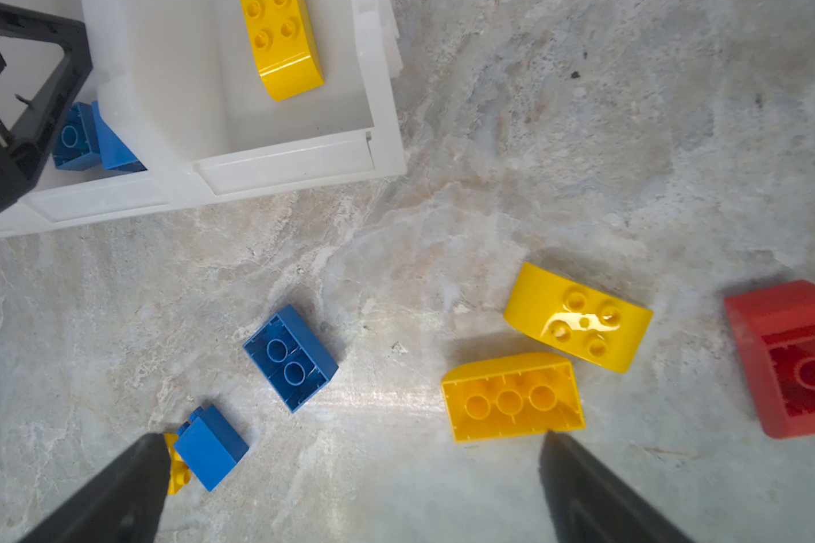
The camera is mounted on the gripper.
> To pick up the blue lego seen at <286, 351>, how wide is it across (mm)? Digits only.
48
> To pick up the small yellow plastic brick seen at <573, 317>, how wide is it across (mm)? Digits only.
32
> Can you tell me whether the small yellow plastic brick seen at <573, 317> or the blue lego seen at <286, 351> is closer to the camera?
small yellow plastic brick
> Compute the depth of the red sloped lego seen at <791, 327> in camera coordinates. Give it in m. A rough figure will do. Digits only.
0.17
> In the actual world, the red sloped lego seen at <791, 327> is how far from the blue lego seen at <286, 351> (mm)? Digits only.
241
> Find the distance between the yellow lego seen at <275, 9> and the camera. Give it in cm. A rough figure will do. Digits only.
21
